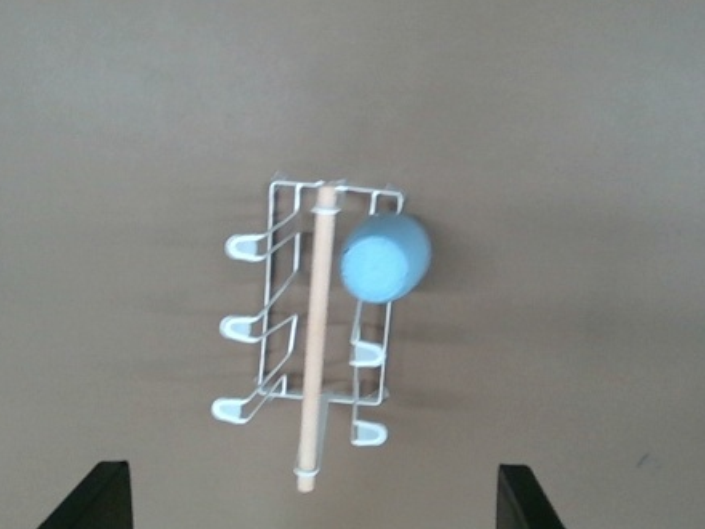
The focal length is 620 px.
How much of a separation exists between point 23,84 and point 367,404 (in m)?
0.49

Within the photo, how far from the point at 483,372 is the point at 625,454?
187mm

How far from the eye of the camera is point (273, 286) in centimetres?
65.8

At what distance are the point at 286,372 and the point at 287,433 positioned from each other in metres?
0.07

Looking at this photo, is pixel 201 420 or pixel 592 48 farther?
pixel 201 420

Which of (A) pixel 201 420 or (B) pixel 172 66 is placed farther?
(A) pixel 201 420

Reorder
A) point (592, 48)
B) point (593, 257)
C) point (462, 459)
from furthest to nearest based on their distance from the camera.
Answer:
point (462, 459) → point (593, 257) → point (592, 48)

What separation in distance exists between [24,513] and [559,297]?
2.164ft

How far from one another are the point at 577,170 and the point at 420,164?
0.518ft

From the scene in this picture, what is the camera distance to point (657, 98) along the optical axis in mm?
607

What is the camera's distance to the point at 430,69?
0.61 metres

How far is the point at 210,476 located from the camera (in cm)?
70.6

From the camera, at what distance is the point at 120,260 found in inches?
25.93

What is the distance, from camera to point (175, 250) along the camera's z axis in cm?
65.5

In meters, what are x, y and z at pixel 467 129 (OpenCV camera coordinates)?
(0.114, -0.135, 0.620)

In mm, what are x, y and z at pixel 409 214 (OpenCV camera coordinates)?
(58, -52, 638)

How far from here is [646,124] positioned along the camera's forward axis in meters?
0.61

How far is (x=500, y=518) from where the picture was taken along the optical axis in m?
0.15

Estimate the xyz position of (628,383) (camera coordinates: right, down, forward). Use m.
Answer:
(0.298, 0.129, 0.666)

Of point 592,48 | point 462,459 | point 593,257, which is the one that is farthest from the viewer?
point 462,459

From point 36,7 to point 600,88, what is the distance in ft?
1.84

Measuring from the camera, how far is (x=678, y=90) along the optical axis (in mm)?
605

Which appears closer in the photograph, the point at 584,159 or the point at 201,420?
the point at 584,159
